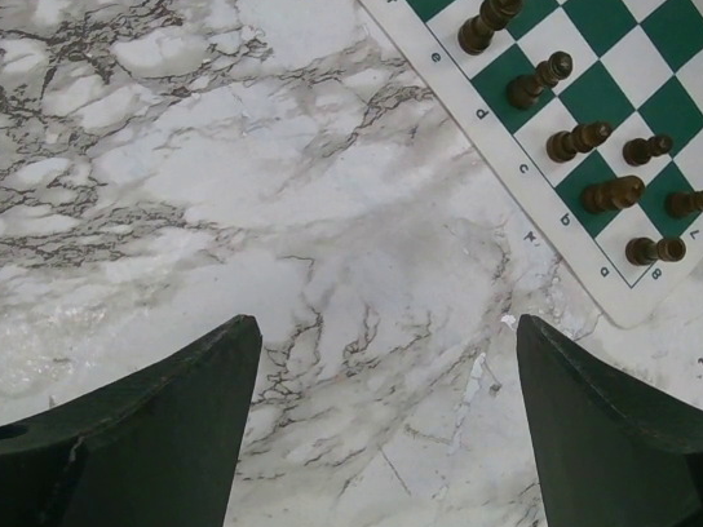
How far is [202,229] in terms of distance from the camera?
0.879 ft

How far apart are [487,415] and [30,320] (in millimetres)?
218

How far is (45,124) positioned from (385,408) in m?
0.20

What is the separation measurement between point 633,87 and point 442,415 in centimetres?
21.7

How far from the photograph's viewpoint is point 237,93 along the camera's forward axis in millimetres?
272

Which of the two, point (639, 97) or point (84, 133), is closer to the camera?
point (84, 133)

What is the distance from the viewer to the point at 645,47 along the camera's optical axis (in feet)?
1.02

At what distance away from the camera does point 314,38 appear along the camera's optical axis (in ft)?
0.92

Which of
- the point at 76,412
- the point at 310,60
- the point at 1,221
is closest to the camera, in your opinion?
the point at 76,412

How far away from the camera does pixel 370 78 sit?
28.3 centimetres

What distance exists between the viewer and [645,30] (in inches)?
12.23

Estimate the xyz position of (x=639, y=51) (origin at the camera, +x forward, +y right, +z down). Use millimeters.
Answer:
(310, 169, -125)

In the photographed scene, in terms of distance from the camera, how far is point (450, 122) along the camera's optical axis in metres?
0.29

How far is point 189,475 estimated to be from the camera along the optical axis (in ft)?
0.34

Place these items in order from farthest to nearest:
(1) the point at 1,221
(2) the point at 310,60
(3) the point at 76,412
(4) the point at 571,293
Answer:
(4) the point at 571,293 > (2) the point at 310,60 > (1) the point at 1,221 > (3) the point at 76,412

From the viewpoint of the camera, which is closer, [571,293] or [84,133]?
[84,133]

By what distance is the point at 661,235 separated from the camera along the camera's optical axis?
0.31 m

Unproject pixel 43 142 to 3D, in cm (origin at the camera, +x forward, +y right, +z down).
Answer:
(25.8, -13.3, -5.3)

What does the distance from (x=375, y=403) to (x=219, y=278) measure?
97mm

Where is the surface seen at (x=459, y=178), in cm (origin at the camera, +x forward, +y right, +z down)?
(29.0, 5.7, -4.4)

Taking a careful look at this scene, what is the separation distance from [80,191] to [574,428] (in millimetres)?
236

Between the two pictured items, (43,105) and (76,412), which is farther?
(43,105)

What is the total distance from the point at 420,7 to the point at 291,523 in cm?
26.6
